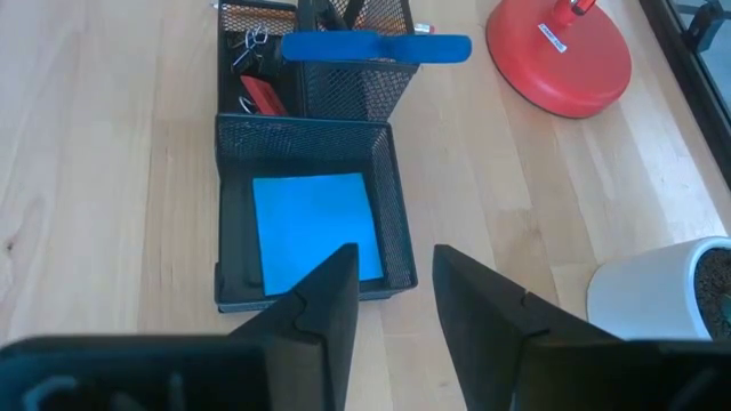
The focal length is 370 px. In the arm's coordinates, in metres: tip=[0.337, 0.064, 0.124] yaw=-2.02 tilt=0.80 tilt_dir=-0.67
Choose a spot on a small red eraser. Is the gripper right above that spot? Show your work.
Small red eraser: at (265, 97)
Where the gripper would land: (332, 323)
Error right in the picture ≈ -0.056 m
Error up in the picture ≈ 0.141 m
Picture right, in the arm's axes = (cos(yaw), sin(yaw)) = (cos(-2.02), sin(-2.02)) = (-0.434, -0.901)
Picture up, in the arm's axes = (-sin(yaw), cos(yaw)) = (0.901, -0.434)
Move = error right · picture right + error up · picture up = -0.056 · (-0.434, -0.901) + 0.141 · (0.901, -0.434) = (0.151, -0.011) m
Goal = tip + move = (0.337, 0.064) + (0.151, -0.011) = (0.488, 0.053) m
Length of the move = √(0.151² + (-0.011)²) = 0.151 m
Lined up (within 0.02 m)? 0.151 ≥ 0.02, so no
